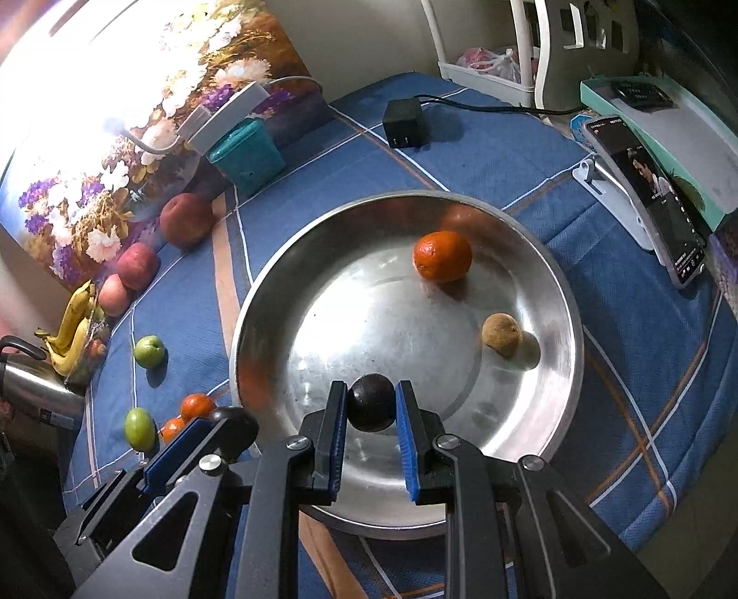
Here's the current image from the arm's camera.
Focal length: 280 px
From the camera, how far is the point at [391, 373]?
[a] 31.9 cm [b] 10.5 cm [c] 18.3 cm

[c] 18.3 cm

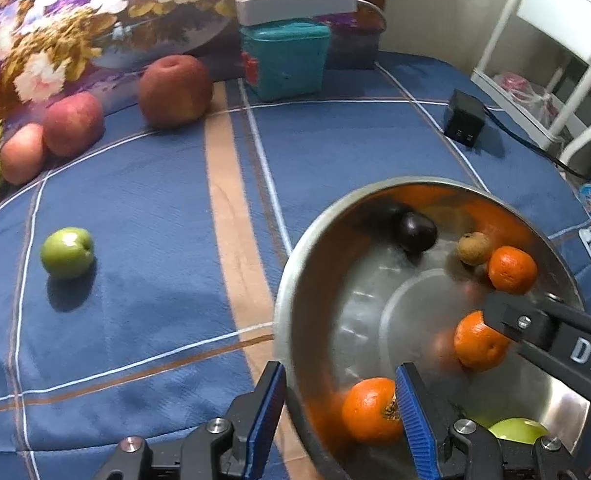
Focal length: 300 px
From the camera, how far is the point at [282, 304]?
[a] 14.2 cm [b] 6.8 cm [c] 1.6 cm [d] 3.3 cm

[a] 14.2 cm

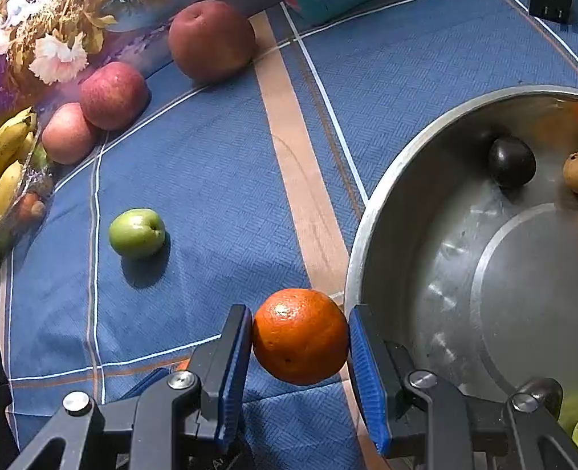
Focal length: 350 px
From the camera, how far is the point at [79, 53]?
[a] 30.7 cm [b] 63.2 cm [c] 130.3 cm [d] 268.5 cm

[a] 30.7 cm

